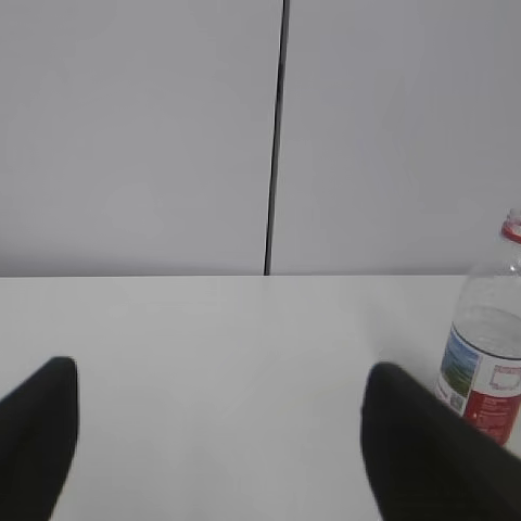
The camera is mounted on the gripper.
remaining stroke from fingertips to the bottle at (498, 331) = 23.2cm
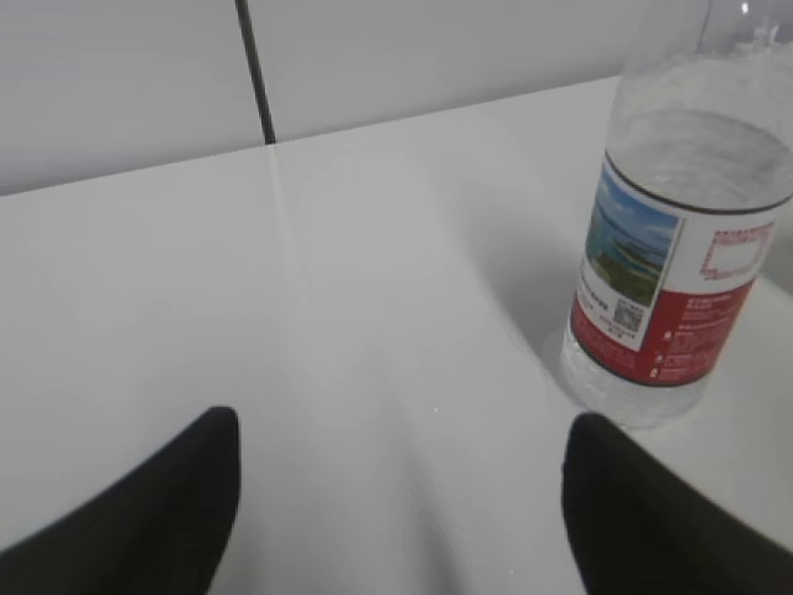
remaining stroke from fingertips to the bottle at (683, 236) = 8.9cm
